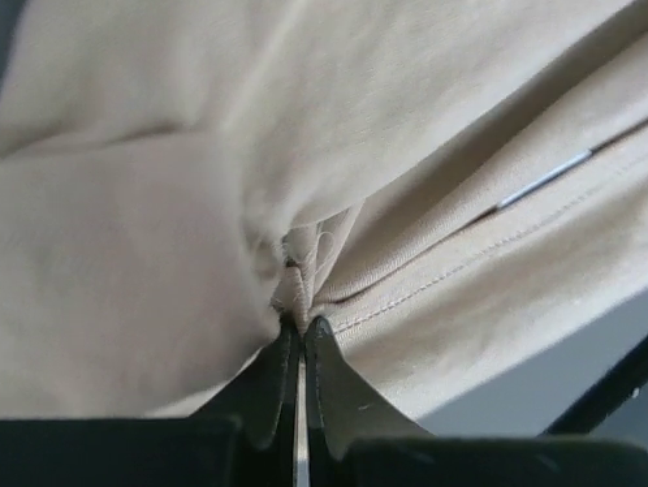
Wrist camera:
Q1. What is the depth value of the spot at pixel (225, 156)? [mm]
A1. The depth is 112 millimetres.

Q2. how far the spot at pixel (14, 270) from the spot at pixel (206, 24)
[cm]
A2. Around 6.5 centimetres, point to point.

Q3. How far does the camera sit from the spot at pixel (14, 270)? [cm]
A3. 10.4 centimetres.

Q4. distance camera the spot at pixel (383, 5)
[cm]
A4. Around 10.9 centimetres.

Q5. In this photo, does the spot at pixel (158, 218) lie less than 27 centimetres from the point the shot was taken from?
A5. yep

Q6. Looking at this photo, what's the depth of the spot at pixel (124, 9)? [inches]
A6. The camera is 3.7 inches from the spot at pixel (124, 9).

